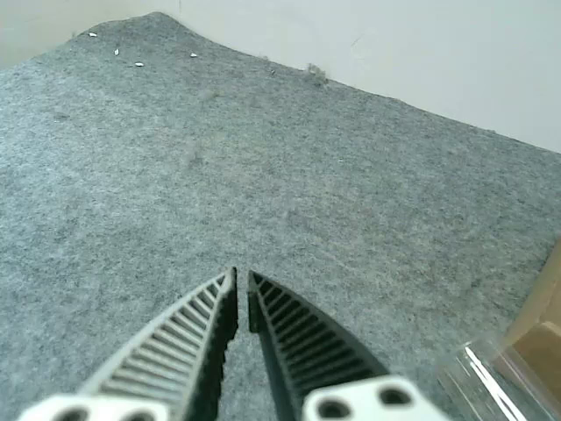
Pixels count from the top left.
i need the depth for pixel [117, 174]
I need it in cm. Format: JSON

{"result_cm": 35.2}

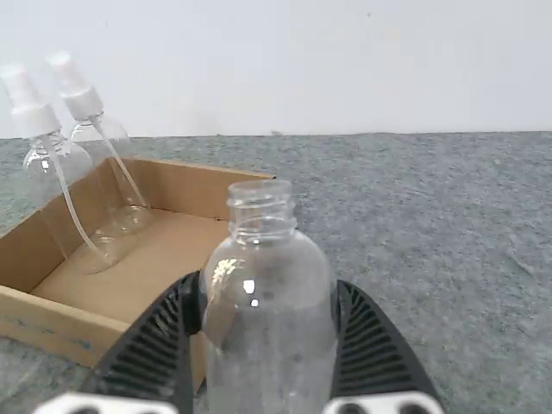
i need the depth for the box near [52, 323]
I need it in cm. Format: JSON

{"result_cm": 22.3}

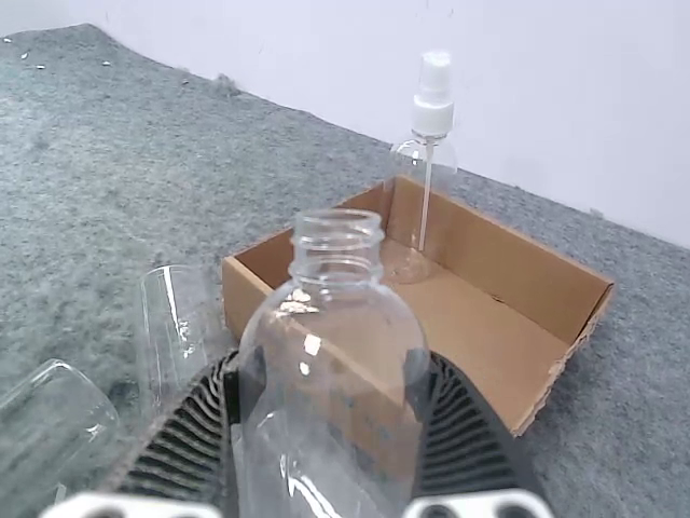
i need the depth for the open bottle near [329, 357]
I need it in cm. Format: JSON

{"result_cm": 10.3}

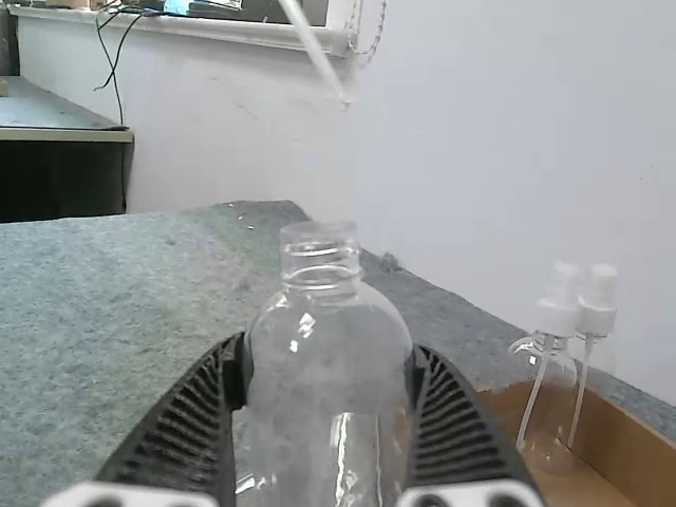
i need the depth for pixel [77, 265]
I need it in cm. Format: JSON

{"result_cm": 54.8}

